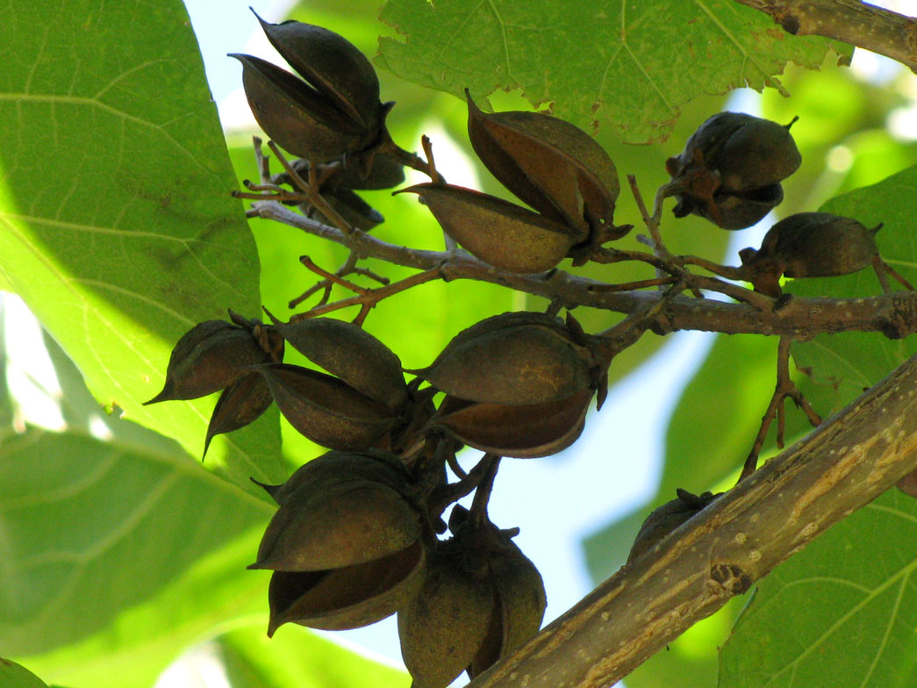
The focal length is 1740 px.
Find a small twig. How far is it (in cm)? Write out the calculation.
Location: (779, 409)
Edge pixels: (739, 480), (791, 340)
Span in the image = √((791 - 739)² + (480 - 340)²) = 149 px
Physical span ≈ 3.4 cm
Distance = focal length · physical span / span in the image = 1740 · 3.4 / 149 = 39.7 cm
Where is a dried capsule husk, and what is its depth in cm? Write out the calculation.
Location: (497, 229)
Edge pixels: (400, 190), (565, 256)
Span in the image = √((565 - 400)² + (256 - 190)²) = 178 px
Physical span ≈ 3.7 cm
Distance = focal length · physical span / span in the image = 1740 · 3.7 / 178 = 36.2 cm
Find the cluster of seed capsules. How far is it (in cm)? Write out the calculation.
Location: (483, 370)
Edge pixels: (274, 630), (590, 139)
Span in the image = √((590 - 274)² + (630 - 139)²) = 584 px
Physical span ≈ 12.3 cm
Distance = focal length · physical span / span in the image = 1740 · 12.3 / 584 = 36.6 cm
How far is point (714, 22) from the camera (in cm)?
44.8
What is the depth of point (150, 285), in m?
0.430
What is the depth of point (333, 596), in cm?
35.3
